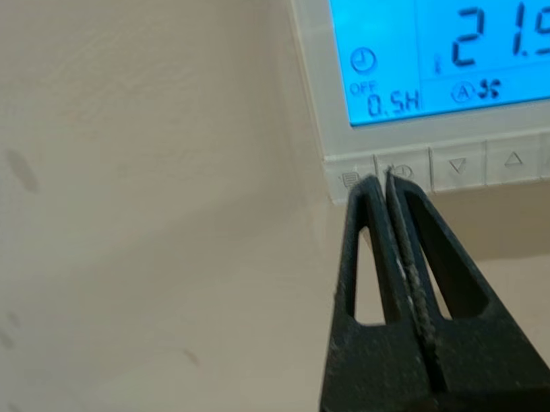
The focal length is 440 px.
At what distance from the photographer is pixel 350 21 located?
0.340 feet

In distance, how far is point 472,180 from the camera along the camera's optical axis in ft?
0.39

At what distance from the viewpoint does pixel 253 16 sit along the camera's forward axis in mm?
122

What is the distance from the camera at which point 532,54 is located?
0.10 m

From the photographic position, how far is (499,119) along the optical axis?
4.28 inches

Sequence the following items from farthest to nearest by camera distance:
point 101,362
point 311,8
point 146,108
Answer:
point 101,362 → point 146,108 → point 311,8

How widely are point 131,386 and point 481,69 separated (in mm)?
212

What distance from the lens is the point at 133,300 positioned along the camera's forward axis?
190 mm

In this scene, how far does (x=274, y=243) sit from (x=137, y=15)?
0.279 feet

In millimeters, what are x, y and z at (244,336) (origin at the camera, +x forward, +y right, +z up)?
(192, -13, -57)

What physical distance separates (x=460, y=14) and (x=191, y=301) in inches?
5.69

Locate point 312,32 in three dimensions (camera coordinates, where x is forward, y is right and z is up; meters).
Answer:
(0.106, 0.010, 0.042)

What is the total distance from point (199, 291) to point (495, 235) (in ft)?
0.38

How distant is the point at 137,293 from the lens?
0.615 ft

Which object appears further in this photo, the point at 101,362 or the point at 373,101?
the point at 101,362

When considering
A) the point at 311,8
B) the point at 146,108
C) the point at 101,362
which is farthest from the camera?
the point at 101,362

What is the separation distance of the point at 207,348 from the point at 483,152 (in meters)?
0.15

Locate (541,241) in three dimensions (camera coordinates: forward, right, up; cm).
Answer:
(14.2, 9.4, -1.3)

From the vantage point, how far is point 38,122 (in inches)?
5.99

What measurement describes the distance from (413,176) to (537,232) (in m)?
0.06

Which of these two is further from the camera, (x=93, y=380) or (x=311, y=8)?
(x=93, y=380)

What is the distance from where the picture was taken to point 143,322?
19.7cm
